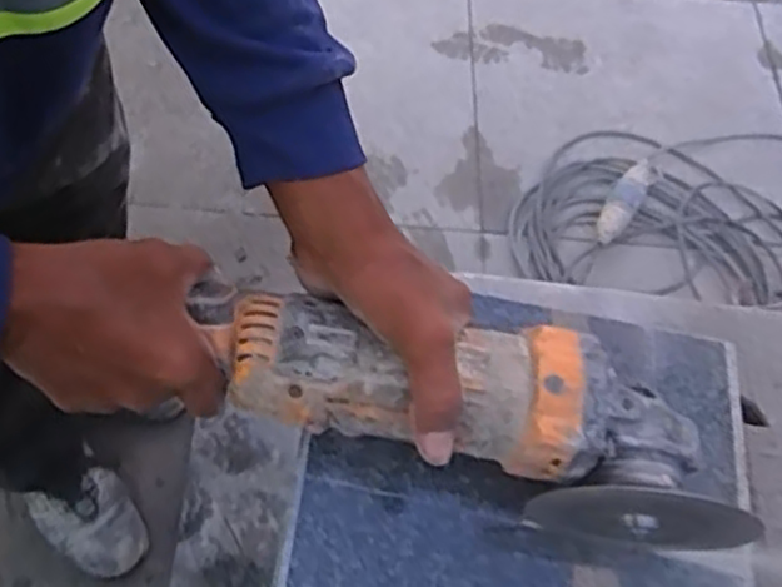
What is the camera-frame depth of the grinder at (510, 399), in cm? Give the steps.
Opposite edges: (189, 300), (763, 531)
True size across the view ≈ 32.8 cm
Apparent size = √((763 − 189)² + (531 − 300)²) = 619 px
Focal length ≈ 860 px
Distance from the camera = focal length × true size / apparent size = 860 × 32.8 / 619 = 45.6 cm
